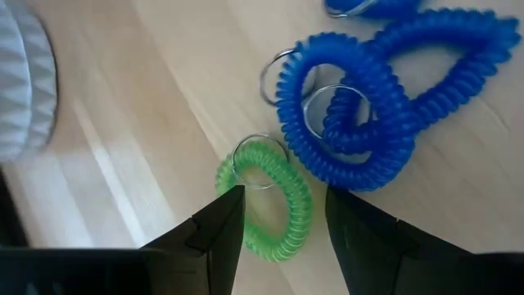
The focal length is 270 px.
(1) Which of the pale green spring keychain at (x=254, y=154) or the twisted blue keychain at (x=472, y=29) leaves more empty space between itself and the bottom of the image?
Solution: the twisted blue keychain
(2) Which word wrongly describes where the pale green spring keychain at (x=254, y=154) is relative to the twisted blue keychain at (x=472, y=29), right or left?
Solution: right
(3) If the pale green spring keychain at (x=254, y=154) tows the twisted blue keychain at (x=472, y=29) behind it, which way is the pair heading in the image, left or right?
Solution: left
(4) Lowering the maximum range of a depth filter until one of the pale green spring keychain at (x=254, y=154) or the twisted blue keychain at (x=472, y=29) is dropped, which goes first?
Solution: the pale green spring keychain
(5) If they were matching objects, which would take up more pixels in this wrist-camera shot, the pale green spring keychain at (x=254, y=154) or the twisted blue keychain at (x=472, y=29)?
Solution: the twisted blue keychain
